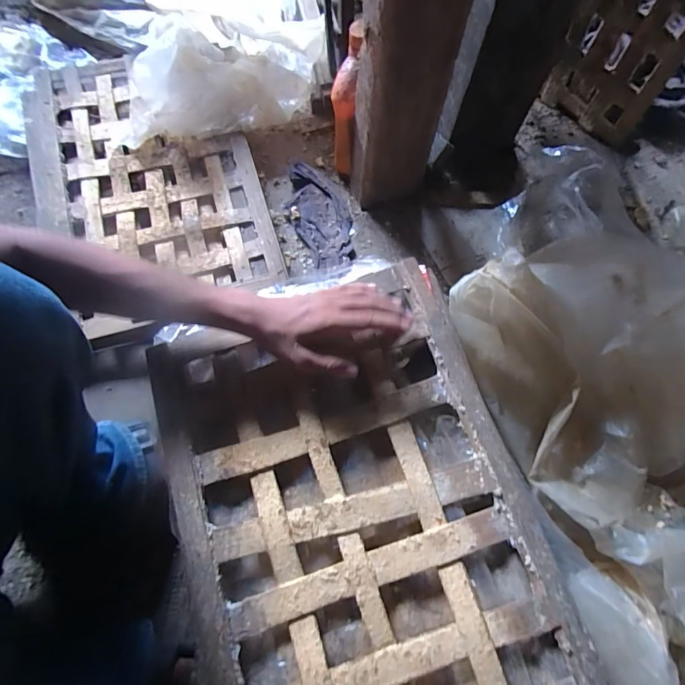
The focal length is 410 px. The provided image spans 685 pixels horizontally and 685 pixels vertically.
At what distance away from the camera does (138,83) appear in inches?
26.47

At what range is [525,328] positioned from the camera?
46.4cm

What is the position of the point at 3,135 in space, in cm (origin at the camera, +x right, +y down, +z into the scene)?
(-59.1, -36.2, 72.0)

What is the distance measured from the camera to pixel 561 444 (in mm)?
497

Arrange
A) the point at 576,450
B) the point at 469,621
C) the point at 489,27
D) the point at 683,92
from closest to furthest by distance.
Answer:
the point at 469,621 < the point at 576,450 < the point at 489,27 < the point at 683,92

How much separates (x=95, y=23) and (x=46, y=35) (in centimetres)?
9.6

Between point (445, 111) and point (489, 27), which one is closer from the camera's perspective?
point (489, 27)

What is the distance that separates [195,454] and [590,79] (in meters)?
0.852

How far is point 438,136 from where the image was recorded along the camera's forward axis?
681mm

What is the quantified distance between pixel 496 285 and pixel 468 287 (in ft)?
0.103

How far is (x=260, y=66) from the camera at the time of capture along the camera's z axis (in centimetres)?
72.9

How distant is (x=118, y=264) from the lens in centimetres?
40.2

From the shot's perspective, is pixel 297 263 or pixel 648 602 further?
pixel 297 263

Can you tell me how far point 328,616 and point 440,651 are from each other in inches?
4.23

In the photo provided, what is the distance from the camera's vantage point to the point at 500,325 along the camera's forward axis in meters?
0.483

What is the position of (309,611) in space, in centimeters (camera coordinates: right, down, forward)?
(-3.1, 25.5, 39.2)

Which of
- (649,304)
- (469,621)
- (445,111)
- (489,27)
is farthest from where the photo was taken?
(445,111)

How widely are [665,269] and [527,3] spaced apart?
37.7 centimetres

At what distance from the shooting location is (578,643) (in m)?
0.371

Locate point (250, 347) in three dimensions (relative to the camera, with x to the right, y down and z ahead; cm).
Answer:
(-10.8, 0.5, 48.1)

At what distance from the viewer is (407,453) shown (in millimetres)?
436

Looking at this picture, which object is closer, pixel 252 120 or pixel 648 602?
pixel 648 602

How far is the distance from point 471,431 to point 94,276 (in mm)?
405
